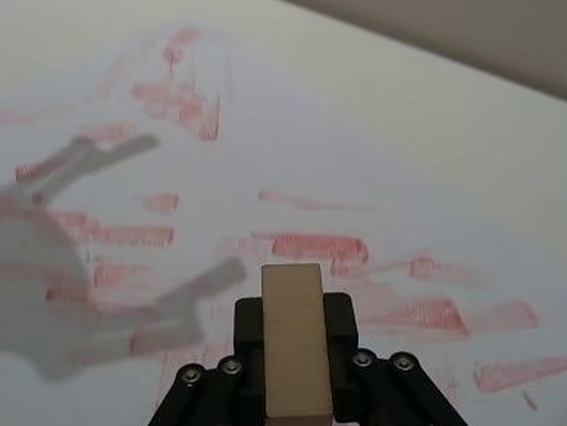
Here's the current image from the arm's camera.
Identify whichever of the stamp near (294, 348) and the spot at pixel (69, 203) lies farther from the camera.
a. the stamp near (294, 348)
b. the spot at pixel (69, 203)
b
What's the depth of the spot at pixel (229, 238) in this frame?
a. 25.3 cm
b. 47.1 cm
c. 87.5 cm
a
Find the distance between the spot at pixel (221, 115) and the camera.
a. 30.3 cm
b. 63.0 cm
a
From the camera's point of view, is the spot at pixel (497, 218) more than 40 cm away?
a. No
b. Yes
a
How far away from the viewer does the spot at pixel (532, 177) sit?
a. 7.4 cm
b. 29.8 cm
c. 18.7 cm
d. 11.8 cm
b
